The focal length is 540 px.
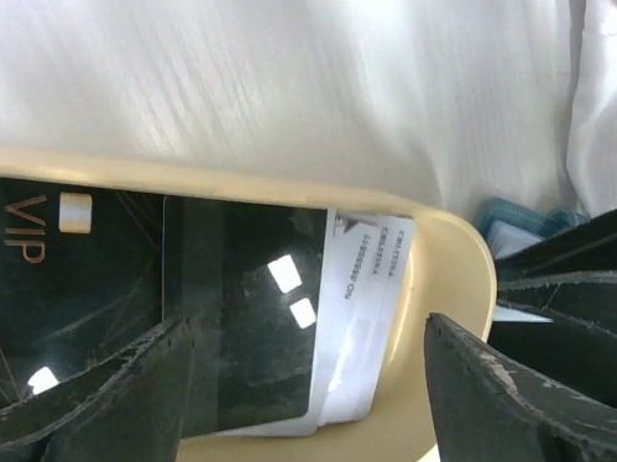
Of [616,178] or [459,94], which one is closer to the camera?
[459,94]

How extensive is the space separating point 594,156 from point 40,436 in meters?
0.24

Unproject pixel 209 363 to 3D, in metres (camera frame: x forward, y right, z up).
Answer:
(0.180, -0.034, -0.045)

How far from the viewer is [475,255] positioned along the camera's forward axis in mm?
183

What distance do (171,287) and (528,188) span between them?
162mm

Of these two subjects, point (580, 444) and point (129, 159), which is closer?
point (580, 444)

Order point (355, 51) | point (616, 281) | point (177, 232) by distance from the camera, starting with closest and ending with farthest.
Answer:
point (616, 281) < point (177, 232) < point (355, 51)

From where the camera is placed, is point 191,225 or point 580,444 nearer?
point 580,444

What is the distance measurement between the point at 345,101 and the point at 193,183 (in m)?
0.06

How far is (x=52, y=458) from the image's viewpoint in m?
0.07

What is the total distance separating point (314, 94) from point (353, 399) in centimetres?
11.9

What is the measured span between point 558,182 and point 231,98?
0.16 m

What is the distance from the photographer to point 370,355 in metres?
0.21

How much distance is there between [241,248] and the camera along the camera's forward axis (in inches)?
6.88

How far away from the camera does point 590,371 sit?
6.97 inches

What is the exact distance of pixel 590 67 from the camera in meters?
0.23

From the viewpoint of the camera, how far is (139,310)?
0.549 feet

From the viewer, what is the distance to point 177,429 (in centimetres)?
12.9

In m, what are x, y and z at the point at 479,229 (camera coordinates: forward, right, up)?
(0.229, 0.073, 0.001)

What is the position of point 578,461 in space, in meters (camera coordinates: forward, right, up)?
(0.062, 0.032, -0.028)

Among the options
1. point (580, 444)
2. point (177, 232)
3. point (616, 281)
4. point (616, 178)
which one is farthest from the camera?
point (616, 178)

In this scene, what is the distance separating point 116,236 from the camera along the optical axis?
158 mm
